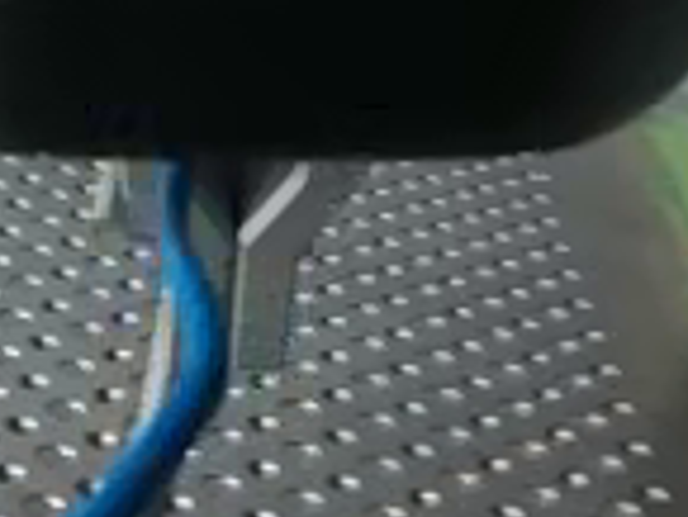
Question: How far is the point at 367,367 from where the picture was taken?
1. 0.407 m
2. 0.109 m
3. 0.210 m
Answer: 1. 0.407 m

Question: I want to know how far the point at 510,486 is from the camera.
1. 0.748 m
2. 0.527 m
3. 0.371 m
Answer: 3. 0.371 m

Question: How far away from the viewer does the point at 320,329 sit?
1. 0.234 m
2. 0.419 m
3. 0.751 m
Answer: 2. 0.419 m

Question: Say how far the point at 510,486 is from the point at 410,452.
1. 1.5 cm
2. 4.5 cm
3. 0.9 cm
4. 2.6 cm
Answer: 4. 2.6 cm

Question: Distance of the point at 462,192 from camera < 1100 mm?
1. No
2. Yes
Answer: 2. Yes

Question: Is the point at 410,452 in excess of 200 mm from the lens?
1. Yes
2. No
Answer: 1. Yes

